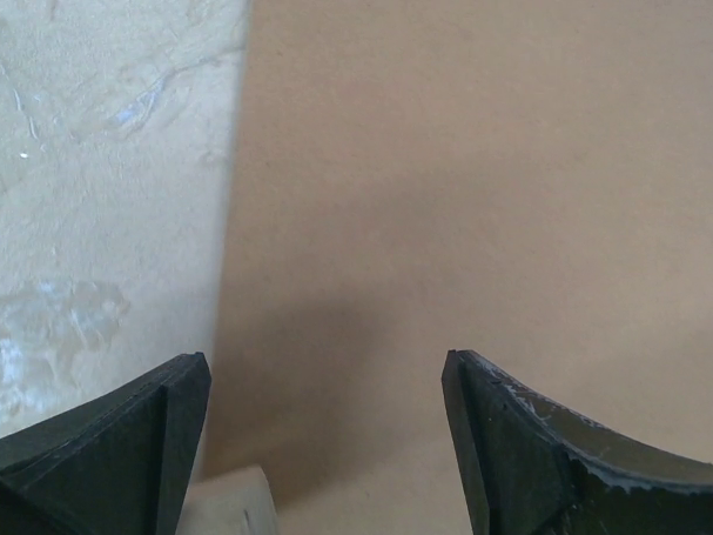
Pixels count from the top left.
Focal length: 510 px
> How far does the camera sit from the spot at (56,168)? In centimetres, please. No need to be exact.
Somewhere near 16 cm.
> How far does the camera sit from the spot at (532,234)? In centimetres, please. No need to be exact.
Somewhere near 21 cm.
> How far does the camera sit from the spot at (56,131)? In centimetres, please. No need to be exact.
Somewhere near 17 cm.
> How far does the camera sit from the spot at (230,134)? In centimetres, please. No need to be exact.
Somewhere near 18 cm.
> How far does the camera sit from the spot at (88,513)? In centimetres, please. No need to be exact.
Somewhere near 8 cm.
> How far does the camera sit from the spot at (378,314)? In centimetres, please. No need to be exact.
Somewhere near 18 cm.
